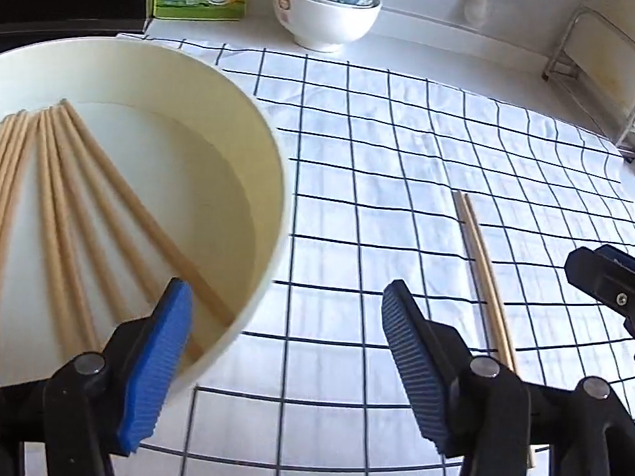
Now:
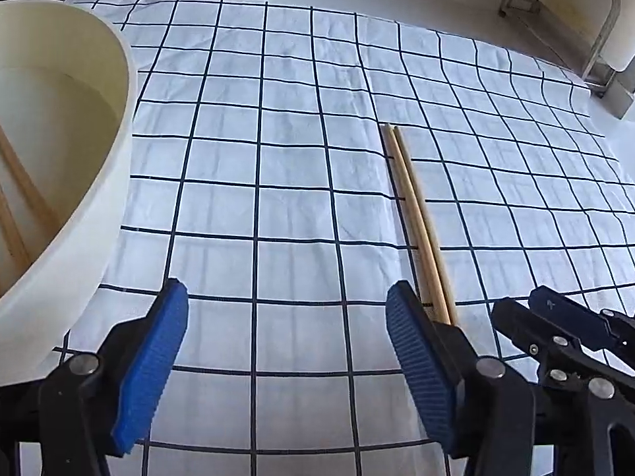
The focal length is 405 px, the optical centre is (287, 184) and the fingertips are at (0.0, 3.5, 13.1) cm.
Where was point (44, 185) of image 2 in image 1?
[173, 231]
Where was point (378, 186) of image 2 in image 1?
[454, 248]
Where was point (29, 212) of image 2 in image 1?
[161, 257]
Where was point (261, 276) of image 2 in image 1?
[368, 325]
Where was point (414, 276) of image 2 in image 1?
[484, 326]
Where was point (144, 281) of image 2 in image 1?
[269, 327]
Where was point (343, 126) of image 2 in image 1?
[424, 192]
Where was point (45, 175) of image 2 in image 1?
[171, 221]
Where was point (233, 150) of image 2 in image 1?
[335, 209]
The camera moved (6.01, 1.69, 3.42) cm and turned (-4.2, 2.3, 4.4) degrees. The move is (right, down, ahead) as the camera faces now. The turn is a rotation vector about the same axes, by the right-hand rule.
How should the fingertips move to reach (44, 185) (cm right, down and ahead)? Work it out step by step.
Match in image 1: (173, 231)
Lens distortion: too large to triangulate
Estimated depth ≈ 19.7 cm
Right of the camera ≈ -13.6 cm
Down from the camera ≈ 0.1 cm
Offset = (right, down, depth) - fingertips = (-13.6, 0.1, 19.7) - (0.0, 3.5, 13.1) = (-13.6, -3.4, 6.6) cm
Between the fingers? no
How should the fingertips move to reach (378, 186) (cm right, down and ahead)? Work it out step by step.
Match in image 1: (454, 248)
Lens distortion: too large to triangulate
Estimated depth ≈ 26.4 cm
Right of the camera = (x - centre x) * depth / focal length = (378 - 287) * 26.4 / 405 = 5.9 cm
Down from the camera = (y - centre y) * depth / focal length = (186 - 184) * 26.4 / 405 = 0.1 cm
Offset = (right, down, depth) - fingertips = (5.9, 0.1, 26.4) - (0.0, 3.5, 13.1) = (5.9, -3.4, 13.3) cm
Between the fingers? no
